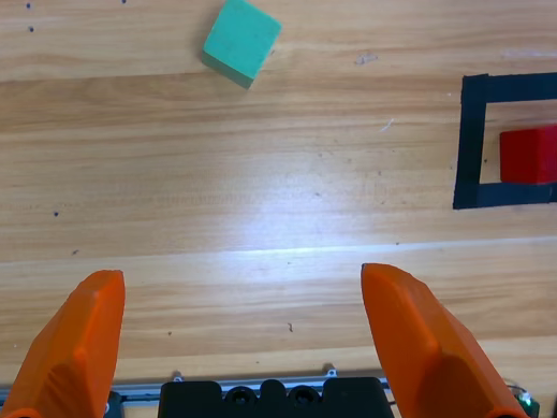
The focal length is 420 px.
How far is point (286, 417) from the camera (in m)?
0.075
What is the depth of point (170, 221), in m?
0.344
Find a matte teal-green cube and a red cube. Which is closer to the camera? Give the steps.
Matte teal-green cube: at (244, 34), depth ≈ 27.6 cm
Red cube: at (530, 153), depth ≈ 30.5 cm
Depths: 27.6 < 30.5
Closer to the camera: matte teal-green cube
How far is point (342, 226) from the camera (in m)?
0.348
